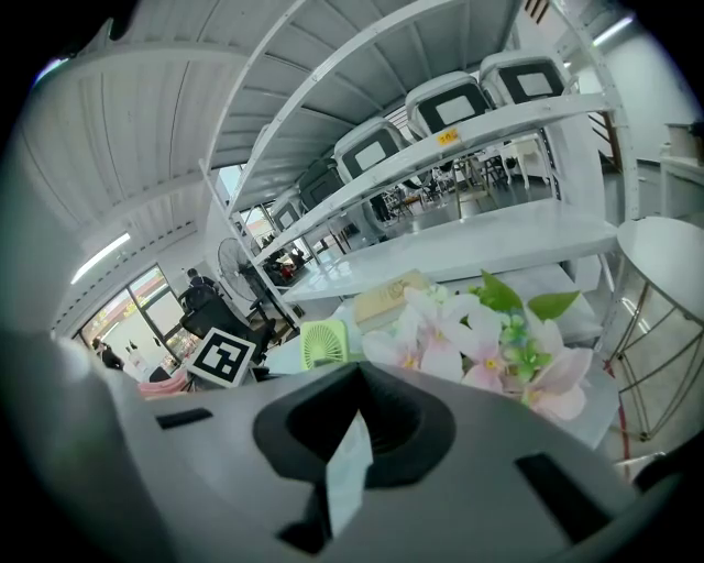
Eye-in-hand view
how far away is point [470, 355] from the camera in this shot
Use a full sentence.
=> The distance from the camera to point [470, 355] is 8.2 centimeters.
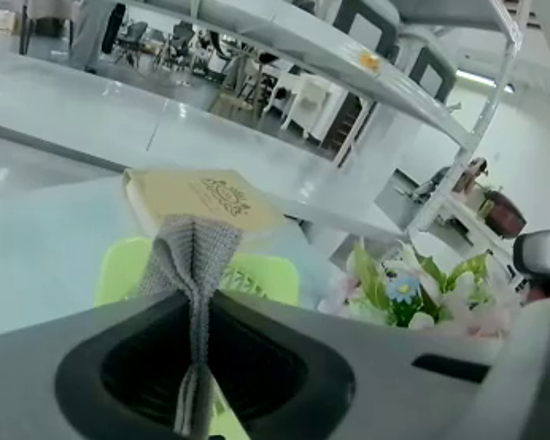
how far away is point [258, 212] from the camera in this shot
Use a full sentence.
=> The distance from the camera to point [258, 212] is 38.2 centimeters.
